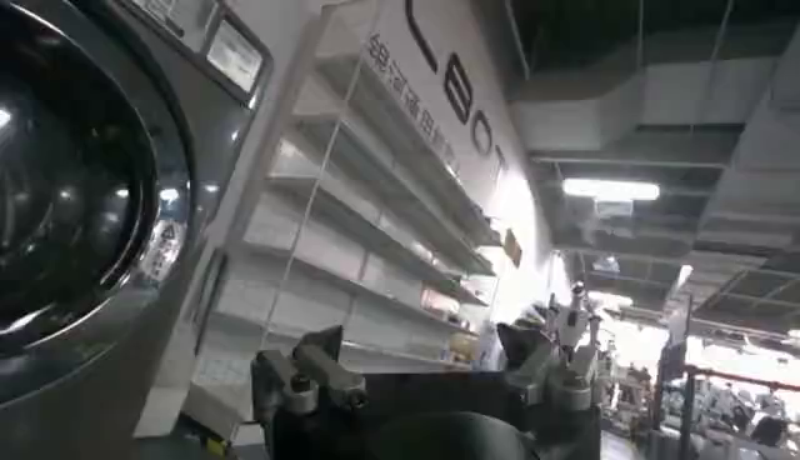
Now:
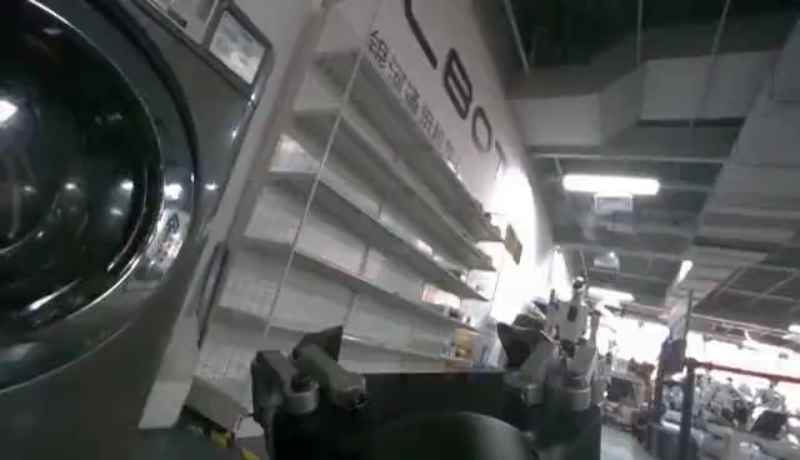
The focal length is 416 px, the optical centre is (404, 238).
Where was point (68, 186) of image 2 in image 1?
[62, 195]
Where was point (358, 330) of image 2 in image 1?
[356, 335]
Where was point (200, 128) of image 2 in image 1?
[197, 137]
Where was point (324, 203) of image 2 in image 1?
[323, 208]
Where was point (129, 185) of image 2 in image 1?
[125, 193]
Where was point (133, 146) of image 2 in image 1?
[128, 157]
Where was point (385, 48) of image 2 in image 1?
[386, 52]
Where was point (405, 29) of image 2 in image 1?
[406, 33]
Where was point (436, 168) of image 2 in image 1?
[436, 172]
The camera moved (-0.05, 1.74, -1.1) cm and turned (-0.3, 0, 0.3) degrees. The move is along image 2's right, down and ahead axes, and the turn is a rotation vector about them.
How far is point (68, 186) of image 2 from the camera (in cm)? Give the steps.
Match in image 1: (62, 195)
Lens distortion: small
Corrected for the turn = (62, 195) rotated by (0.3, 0, -0.3) degrees = (62, 195)
Shift in y = 195 − 186 = 9 px, too small to triangulate
Depth by eye ≈ 63.9 cm
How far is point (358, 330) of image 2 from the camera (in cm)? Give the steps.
Match in image 1: (356, 335)
Lens distortion: small
Corrected for the turn = (356, 335) rotated by (0.3, 0, -0.3) degrees = (357, 333)
Shift in y = 333 − 330 = 3 px, too small to triangulate
Depth by eye ≈ 272.7 cm
